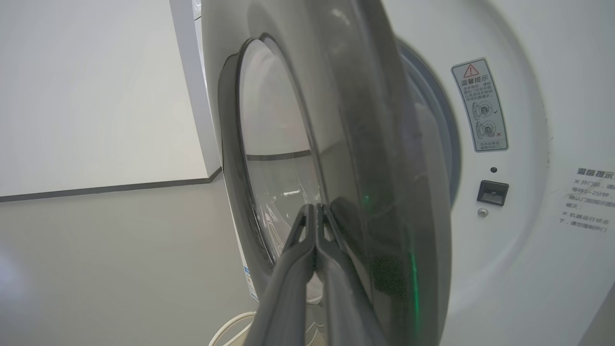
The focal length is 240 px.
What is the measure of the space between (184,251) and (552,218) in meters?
0.935

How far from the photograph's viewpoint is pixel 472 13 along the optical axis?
15.9 centimetres

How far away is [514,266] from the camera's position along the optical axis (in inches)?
7.25

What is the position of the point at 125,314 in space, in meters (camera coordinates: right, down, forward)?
(-0.473, 0.372, 0.596)

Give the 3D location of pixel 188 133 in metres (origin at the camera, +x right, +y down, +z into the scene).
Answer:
(-0.661, -0.218, 1.316)

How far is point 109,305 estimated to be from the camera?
2.036ft

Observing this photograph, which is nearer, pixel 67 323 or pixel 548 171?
pixel 548 171

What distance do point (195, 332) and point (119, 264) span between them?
44.0 centimetres

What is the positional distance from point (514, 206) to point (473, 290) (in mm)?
92

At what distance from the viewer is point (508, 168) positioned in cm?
17.5

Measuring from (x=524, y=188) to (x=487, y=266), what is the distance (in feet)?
0.262

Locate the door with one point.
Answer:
[380, 158]

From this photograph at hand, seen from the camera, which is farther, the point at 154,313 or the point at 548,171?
the point at 154,313

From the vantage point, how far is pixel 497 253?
19.6 cm

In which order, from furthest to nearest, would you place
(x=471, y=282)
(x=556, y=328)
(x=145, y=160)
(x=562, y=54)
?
(x=145, y=160) → (x=471, y=282) → (x=556, y=328) → (x=562, y=54)

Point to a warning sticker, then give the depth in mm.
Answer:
[479,106], 175 mm

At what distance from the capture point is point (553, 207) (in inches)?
6.07

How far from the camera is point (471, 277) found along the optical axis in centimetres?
21.6

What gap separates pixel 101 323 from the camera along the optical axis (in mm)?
570
